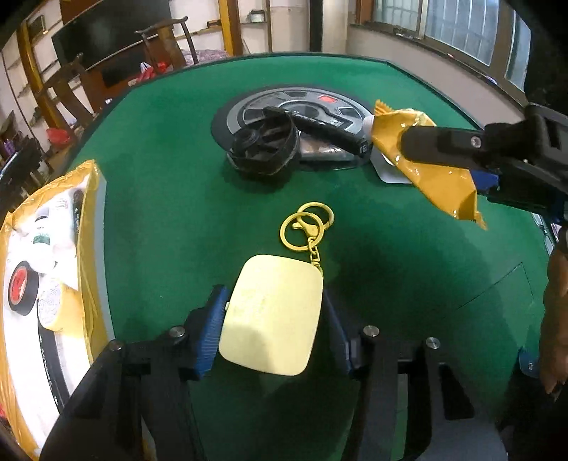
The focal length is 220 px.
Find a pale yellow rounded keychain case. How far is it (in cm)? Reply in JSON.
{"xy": [272, 314], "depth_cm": 10.1}
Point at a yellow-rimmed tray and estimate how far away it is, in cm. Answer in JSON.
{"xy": [91, 220], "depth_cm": 14.2}
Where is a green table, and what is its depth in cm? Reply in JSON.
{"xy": [160, 213], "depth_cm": 18.1}
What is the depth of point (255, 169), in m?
0.17
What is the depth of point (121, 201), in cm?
19.5
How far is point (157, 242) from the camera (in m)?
0.17
